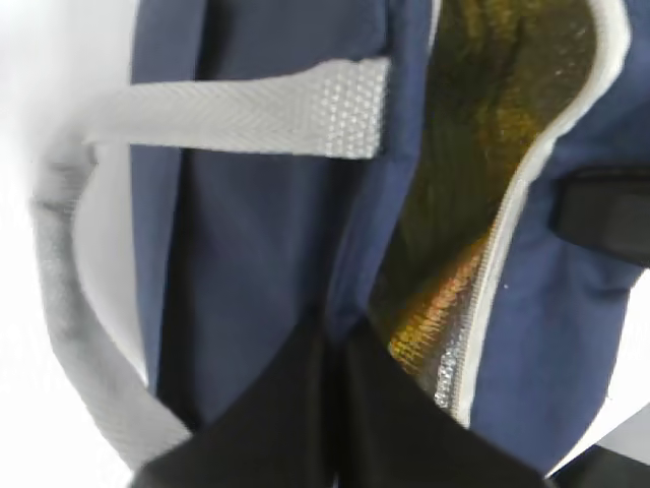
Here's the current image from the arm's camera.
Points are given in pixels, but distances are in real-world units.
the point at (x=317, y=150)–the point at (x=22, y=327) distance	255 mm
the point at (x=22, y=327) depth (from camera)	286 mm
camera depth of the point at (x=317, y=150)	109 mm
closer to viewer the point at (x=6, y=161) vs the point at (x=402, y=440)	the point at (x=402, y=440)
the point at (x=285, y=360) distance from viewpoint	92 mm
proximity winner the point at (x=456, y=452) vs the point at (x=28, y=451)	the point at (x=456, y=452)
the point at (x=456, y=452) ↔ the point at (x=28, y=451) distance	315 mm
